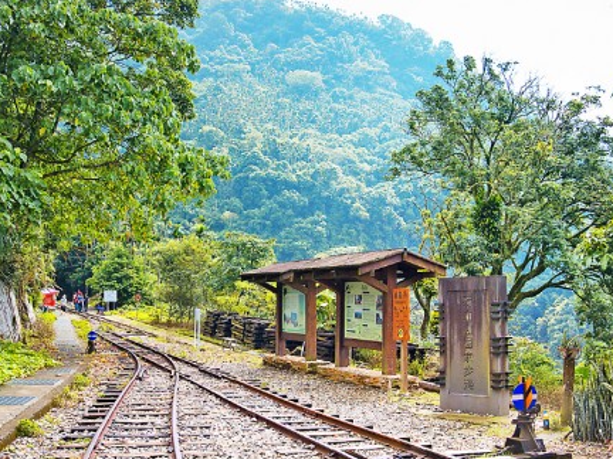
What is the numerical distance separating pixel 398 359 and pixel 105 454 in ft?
39.7

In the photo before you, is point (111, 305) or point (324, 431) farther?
point (111, 305)

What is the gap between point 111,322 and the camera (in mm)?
40924

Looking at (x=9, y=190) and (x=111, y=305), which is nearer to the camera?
(x=9, y=190)

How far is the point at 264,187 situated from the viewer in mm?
78168

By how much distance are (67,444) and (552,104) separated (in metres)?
21.3

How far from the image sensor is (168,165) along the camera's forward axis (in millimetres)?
16578

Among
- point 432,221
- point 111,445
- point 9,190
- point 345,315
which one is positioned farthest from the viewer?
point 432,221

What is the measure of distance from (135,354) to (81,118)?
9.28 metres

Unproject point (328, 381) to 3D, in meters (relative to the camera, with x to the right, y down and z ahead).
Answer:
(0.52, 3.62, 16.52)

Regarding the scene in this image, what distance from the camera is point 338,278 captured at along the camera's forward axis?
1700cm

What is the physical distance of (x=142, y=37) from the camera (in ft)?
56.1

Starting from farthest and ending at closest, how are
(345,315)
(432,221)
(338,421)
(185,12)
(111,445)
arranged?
(432,221) → (185,12) → (345,315) → (338,421) → (111,445)

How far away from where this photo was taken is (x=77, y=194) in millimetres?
19519

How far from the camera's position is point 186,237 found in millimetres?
39984

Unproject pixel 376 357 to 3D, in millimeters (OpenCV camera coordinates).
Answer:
(2074, 3813, 20726)

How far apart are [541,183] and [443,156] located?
155 inches

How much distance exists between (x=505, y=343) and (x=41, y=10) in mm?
11169

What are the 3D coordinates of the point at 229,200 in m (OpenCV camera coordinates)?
(-8.65, -3.19, 78.56)

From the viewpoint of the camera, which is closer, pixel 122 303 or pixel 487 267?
pixel 487 267

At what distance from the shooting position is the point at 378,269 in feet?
51.1

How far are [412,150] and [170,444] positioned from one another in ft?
61.0

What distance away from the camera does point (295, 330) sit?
19863 millimetres
